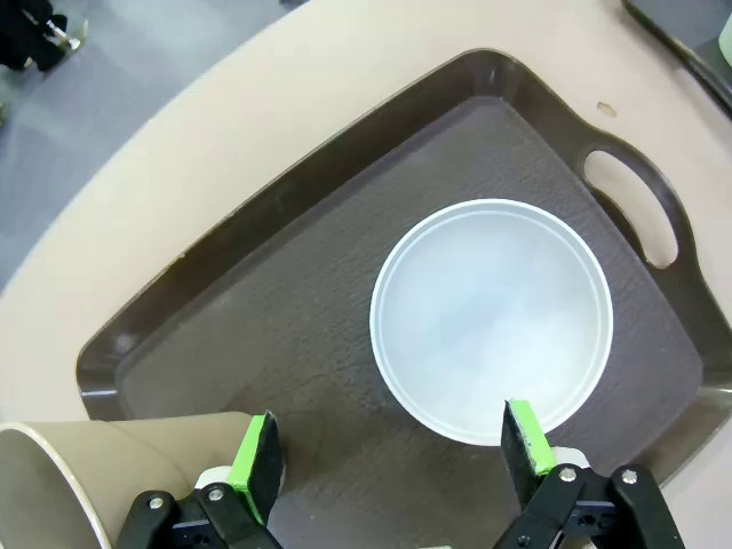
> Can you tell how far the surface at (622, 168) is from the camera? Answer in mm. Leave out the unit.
229
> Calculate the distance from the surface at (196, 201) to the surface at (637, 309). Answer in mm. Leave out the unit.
306
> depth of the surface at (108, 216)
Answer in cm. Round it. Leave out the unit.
29
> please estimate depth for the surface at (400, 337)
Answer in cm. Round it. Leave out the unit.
22
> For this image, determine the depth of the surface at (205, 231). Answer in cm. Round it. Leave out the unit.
27
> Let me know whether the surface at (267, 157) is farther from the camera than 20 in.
no
